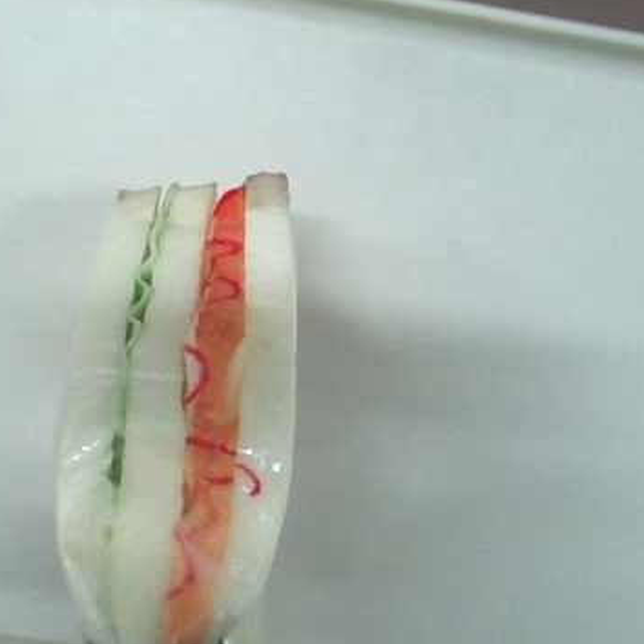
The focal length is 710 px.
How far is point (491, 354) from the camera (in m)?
0.245
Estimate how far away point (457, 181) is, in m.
0.228
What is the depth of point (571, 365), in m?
0.246
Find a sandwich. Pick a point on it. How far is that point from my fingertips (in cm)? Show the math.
Where the fingertips would meet: pixel (165, 632), depth ≈ 16.3 cm
Sandwich: pixel (179, 433), depth ≈ 12.9 cm
Ahead = object depth − fingertip depth = 12.9 − 16.3 = -3.4 cm
Right of the fingertips ≈ 0.5 cm
Down from the fingertips ≈ -4.7 cm
Distance = √(ahead² + right² + down²) = √((-3.4)² + 0.5² + (-4.7)²) = 5.8 cm
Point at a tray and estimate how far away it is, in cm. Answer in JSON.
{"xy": [542, 323], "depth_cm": 24.2}
